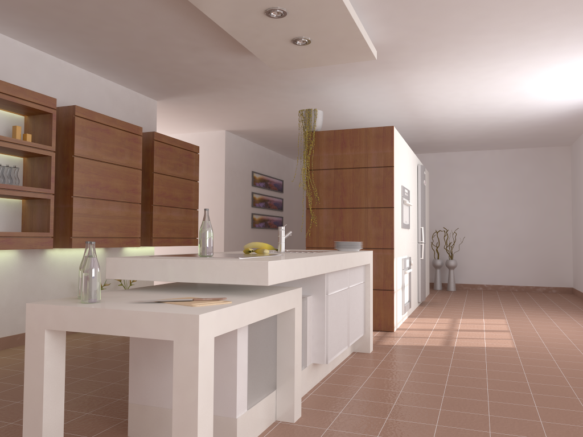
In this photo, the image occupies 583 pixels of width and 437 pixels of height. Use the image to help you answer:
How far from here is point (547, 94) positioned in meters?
5.55

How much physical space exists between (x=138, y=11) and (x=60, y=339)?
8.42ft

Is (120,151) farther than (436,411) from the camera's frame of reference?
Yes

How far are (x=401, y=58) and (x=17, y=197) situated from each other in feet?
11.0

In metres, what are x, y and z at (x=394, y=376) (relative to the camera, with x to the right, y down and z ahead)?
(0.67, 1.03, 3.27)

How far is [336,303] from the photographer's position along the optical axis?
10.4 ft

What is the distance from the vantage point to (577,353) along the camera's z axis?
400 cm

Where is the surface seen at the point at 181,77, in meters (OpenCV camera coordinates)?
(-1.10, -1.41, 5.06)

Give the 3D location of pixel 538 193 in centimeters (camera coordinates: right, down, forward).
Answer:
(427, -43, 873)

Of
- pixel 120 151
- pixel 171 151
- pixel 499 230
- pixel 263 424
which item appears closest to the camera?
pixel 263 424

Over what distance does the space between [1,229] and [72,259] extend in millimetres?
848

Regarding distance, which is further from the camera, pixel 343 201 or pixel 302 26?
pixel 343 201

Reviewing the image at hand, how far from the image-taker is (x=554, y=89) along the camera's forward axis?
5.36 meters

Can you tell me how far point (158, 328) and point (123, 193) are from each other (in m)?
3.37

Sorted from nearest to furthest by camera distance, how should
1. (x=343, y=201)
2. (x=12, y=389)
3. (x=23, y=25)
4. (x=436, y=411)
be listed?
1. (x=436, y=411)
2. (x=12, y=389)
3. (x=23, y=25)
4. (x=343, y=201)

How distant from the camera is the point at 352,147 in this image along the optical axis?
16.6 feet

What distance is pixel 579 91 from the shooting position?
17.9 feet

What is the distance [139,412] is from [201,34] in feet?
9.49

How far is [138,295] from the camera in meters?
2.15

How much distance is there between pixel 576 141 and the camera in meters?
8.08

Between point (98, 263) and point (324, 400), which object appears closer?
point (98, 263)

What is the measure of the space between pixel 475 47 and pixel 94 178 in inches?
136

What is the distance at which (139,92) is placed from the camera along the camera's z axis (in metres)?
5.58
